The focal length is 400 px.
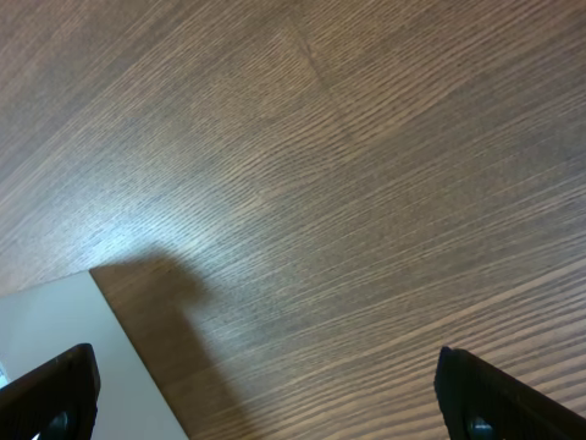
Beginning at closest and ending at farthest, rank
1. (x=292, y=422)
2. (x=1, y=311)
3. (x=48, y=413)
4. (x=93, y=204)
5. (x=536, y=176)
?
(x=48, y=413), (x=536, y=176), (x=1, y=311), (x=292, y=422), (x=93, y=204)

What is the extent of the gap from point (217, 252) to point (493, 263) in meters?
0.19

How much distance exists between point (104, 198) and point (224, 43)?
0.521 feet

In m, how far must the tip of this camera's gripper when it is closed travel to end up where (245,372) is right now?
0.23

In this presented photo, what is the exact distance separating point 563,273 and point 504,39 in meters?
0.14

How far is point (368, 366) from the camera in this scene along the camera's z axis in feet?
0.91

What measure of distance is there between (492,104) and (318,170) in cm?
11.1

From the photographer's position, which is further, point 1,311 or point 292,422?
point 292,422

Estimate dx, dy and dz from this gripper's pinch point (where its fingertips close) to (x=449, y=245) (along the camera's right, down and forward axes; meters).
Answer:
(0.102, -0.019, 0.156)

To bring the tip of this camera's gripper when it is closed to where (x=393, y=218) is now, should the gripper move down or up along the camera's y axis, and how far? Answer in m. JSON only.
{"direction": "up", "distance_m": 0.036}

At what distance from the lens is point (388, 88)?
0.25m

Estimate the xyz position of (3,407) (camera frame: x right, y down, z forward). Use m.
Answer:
(-0.046, 0.030, 0.061)

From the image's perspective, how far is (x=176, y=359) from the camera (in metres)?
0.32

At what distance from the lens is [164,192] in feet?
1.00

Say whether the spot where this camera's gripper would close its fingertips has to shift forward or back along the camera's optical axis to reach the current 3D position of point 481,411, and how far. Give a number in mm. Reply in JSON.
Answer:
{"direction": "back", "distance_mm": 17}

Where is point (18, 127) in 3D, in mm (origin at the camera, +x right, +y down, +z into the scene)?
(-244, -82, 340)

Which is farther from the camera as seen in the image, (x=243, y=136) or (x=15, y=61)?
(x=15, y=61)

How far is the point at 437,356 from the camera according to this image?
0.26 meters

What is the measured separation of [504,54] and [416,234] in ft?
0.38

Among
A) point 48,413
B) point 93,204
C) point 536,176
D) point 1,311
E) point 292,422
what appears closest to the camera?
point 48,413

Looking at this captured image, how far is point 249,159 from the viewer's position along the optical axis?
28.2 cm

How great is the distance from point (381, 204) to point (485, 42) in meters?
0.11

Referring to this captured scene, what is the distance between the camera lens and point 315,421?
0.29m

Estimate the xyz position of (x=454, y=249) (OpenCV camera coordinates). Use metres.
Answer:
(0.101, 0.019, 0.251)

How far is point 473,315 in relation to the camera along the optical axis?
0.25 m

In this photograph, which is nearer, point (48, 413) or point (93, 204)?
point (48, 413)

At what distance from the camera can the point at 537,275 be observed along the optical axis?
0.24 meters
